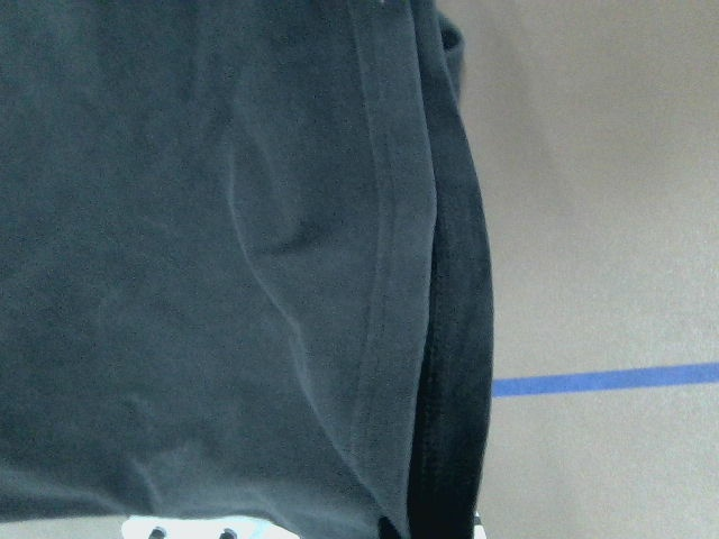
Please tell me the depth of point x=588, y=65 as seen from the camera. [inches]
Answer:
approx. 8.5 inches
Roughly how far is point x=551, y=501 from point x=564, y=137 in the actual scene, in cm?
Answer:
approx. 19.8 centimeters
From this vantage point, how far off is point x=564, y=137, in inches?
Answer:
approx. 8.9 inches
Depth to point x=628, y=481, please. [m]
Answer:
approx. 0.273 meters
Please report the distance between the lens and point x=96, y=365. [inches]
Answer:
approx. 13.7 inches
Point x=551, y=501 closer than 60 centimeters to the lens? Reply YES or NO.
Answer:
YES
